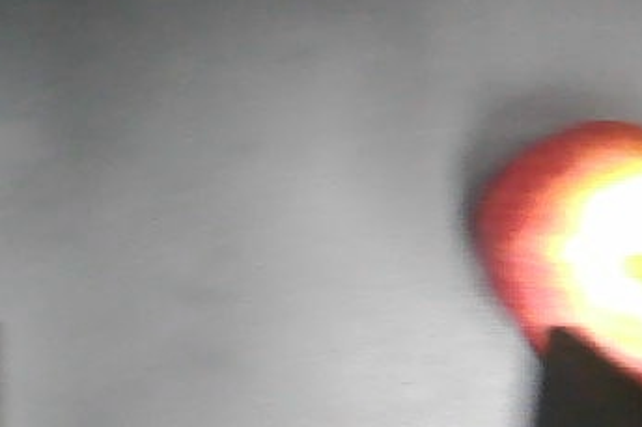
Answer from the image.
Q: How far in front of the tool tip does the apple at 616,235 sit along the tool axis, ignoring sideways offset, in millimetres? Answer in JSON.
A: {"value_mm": 126}
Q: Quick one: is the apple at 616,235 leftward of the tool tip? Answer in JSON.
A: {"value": false}
